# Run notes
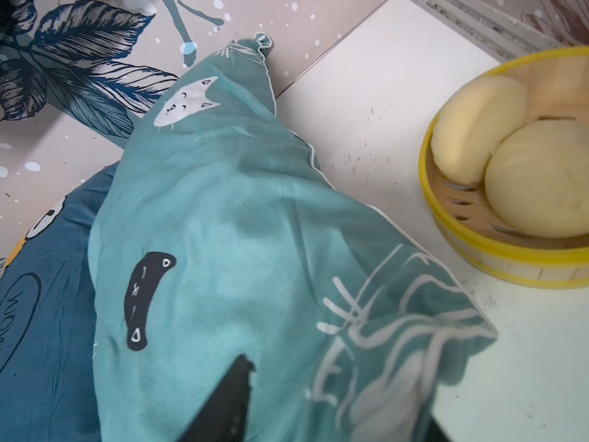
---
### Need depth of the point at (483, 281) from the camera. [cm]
Somewhere near 22.0 cm.

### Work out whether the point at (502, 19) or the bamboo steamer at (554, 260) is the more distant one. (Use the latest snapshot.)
The point at (502, 19) lies farther out.

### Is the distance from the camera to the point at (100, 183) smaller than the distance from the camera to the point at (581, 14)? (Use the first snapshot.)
No.

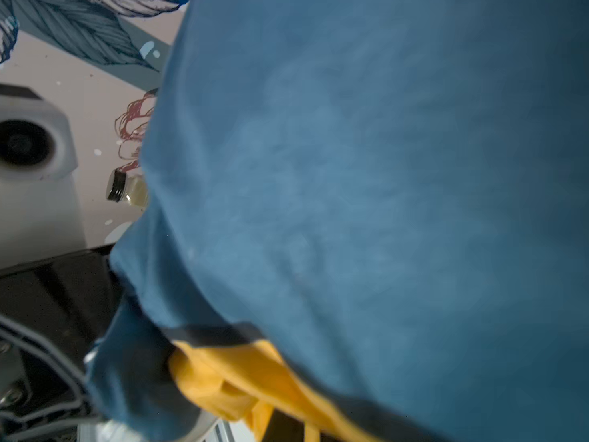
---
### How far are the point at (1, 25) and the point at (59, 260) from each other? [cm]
Around 45.9 cm, point to point.

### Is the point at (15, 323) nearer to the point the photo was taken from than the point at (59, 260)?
Yes.

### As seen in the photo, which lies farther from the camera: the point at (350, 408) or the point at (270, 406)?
I'd go with the point at (270, 406).

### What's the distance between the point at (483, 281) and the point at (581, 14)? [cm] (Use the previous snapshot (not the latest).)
Estimated: 28.1 cm.

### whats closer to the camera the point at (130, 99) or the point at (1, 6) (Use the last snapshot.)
The point at (1, 6) is the nearer one.

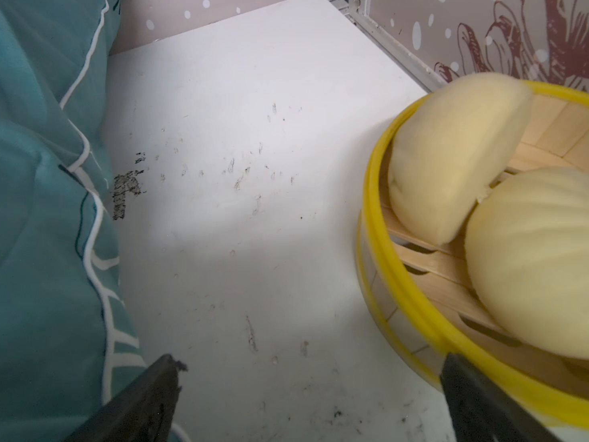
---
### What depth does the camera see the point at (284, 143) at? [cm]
About 24.0 cm from the camera.

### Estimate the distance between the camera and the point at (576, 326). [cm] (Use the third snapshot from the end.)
That's 17.8 cm.

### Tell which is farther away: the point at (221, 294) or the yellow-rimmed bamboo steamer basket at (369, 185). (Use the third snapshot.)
The point at (221, 294) is the farther one.

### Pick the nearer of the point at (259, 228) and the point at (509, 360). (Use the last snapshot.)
Should be the point at (509, 360).

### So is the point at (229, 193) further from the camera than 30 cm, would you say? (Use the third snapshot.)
No.

